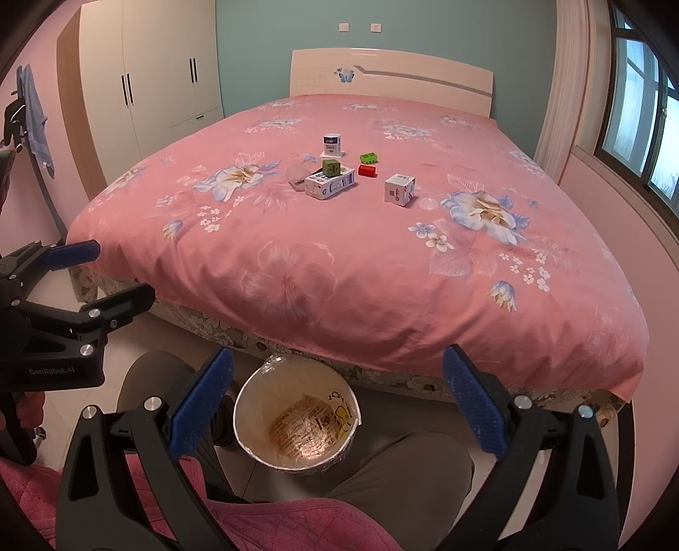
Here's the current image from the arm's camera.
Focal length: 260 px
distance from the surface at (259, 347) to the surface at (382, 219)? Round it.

15 inches

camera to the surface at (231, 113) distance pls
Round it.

90 inches

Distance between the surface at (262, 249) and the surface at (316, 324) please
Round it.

6 inches

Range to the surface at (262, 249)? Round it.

16 inches

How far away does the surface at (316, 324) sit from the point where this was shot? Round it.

16 inches

